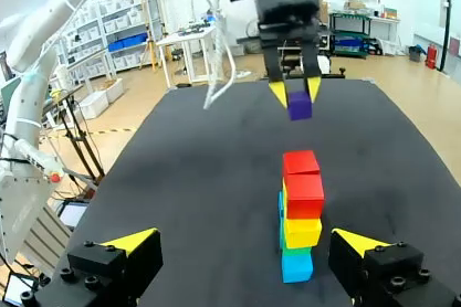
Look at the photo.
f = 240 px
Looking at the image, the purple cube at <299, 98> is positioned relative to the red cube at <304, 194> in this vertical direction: up.
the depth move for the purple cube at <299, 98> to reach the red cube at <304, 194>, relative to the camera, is closer
